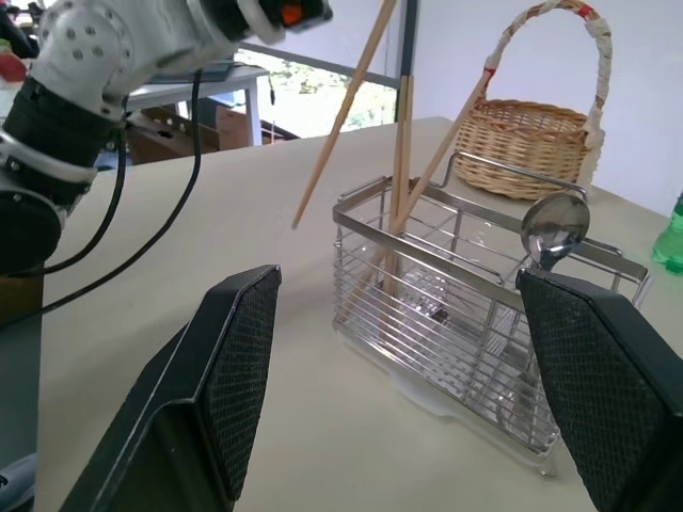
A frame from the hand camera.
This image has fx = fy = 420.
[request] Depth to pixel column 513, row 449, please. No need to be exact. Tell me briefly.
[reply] 30 centimetres, roughly.
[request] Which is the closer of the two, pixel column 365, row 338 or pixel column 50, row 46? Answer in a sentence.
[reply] The nearer one is pixel column 50, row 46.
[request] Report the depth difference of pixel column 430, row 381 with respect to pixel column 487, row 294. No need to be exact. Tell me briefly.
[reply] Estimated 10 centimetres.
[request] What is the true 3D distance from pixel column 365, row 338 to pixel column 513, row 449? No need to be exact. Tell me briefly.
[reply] Roughly 14 centimetres in a straight line.
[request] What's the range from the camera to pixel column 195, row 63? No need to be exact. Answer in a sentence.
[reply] The camera is 27 centimetres from pixel column 195, row 63.
